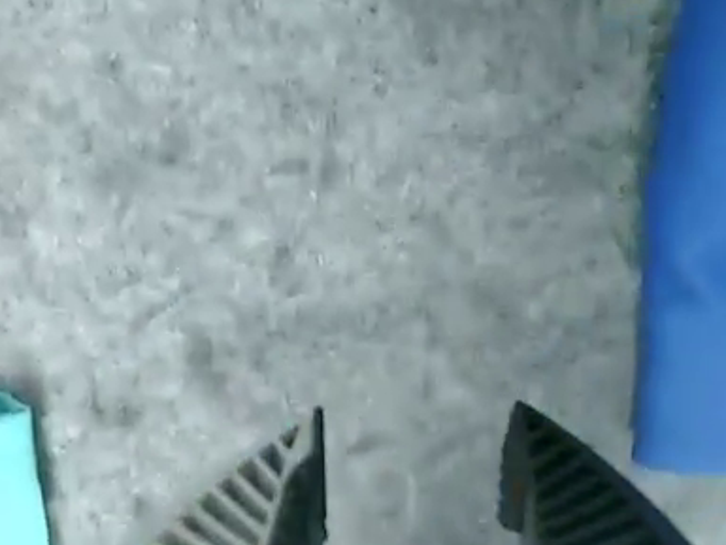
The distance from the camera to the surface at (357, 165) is 8.0 inches.
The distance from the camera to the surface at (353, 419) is 8.7 inches.
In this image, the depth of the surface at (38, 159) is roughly 7.9 inches.
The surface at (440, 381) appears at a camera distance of 8.6 inches.
